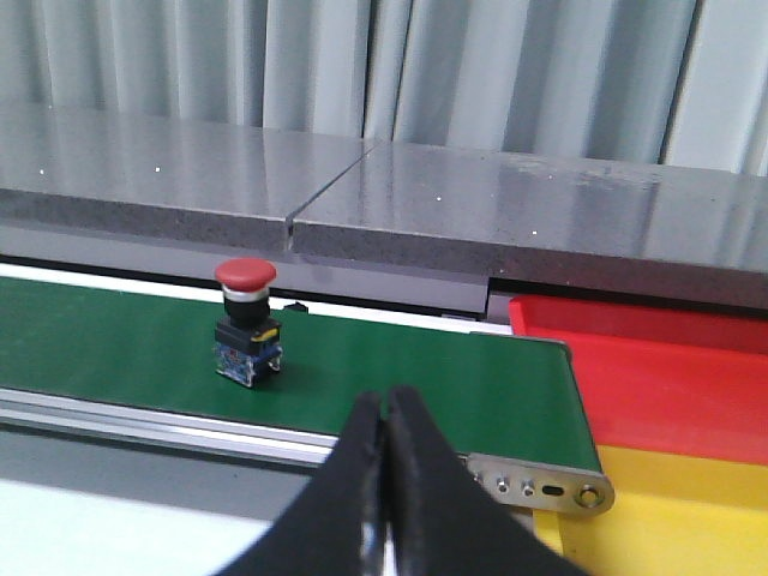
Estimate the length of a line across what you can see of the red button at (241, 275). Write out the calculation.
True span ≈ 3.7 cm
Edge pixels: (216, 275), (276, 275)
Apparent span = 276 - 216 = 60 px
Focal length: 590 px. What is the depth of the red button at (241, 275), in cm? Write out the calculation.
Depth = focal length * true span / apparent span = 590 * 3.7 / 60 = 36.4 cm
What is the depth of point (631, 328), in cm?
62.2
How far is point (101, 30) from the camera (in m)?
1.203
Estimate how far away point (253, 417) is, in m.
0.356
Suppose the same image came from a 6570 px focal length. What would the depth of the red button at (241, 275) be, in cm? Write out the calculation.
Depth = focal length * true span / apparent span = 6570 * 3.7 / 60 = 405.1 cm
